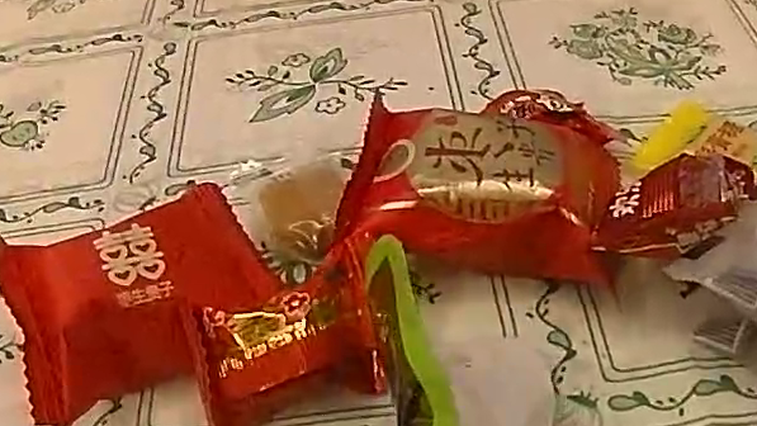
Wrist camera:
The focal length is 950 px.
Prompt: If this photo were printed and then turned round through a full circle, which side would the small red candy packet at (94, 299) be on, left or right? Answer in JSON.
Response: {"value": "left"}

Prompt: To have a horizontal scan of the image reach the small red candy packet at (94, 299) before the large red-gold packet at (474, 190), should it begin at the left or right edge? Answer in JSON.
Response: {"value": "left"}

